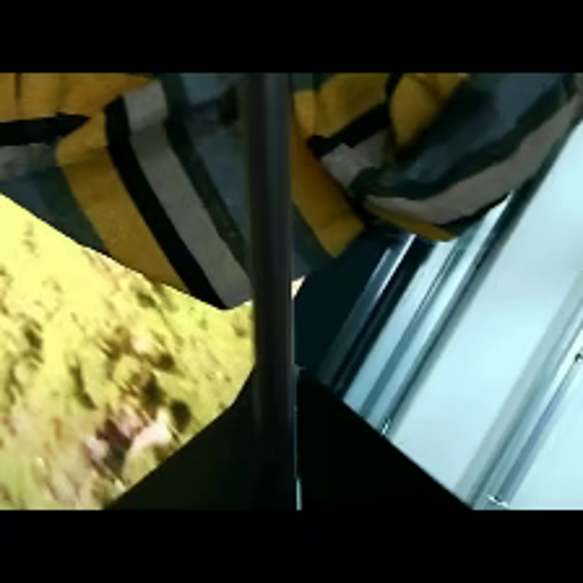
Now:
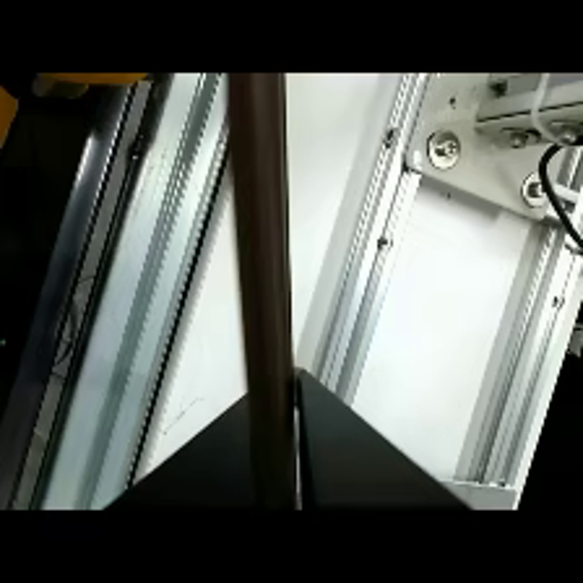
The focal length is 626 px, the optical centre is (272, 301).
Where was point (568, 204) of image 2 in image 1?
out of view
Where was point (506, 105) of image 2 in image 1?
out of view
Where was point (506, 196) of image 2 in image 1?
out of view
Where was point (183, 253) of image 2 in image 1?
[428, 338]
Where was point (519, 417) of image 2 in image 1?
out of view
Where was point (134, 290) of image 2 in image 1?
[390, 356]
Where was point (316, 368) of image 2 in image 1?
[506, 440]
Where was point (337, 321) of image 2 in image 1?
[529, 409]
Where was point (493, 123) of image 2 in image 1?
out of view
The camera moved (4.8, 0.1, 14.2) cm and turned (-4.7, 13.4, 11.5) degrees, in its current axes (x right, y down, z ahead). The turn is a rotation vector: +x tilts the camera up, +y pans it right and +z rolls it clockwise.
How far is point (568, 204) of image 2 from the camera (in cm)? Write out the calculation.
Match in image 1: out of view, so can't triangulate
Depth ≈ 37.8 cm
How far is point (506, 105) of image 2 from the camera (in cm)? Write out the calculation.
Match in image 1: out of view, so can't triangulate
Depth ≈ 31.3 cm
